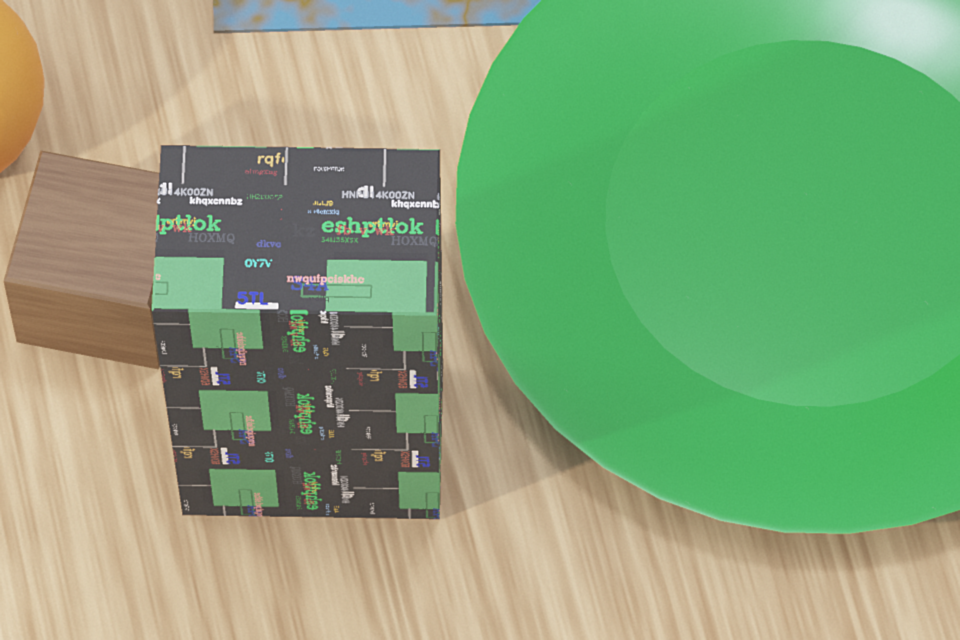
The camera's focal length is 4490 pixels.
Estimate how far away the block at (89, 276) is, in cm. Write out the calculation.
Physical span: about 7.4 cm
Edge pixels: (75, 353), (111, 164)
Apparent span = sqrt((111 - 75)^2 + (353 - 164)^2) = 192 px
Depth = focal length * physical span / apparent span = 4490 * 7.4 / 192 = 173.1 cm
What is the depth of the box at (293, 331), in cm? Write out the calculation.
Physical span: about 9.5 cm
Edge pixels: (155, 329), (442, 334)
Apparent span = sqrt((442 - 155)^2 + (334 - 329)^2) = 287 px
Depth = focal length * physical span / apparent span = 4490 * 9.5 / 287 = 148.6 cm
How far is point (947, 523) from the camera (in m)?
1.638
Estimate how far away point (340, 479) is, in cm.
160.6
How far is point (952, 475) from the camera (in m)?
1.627
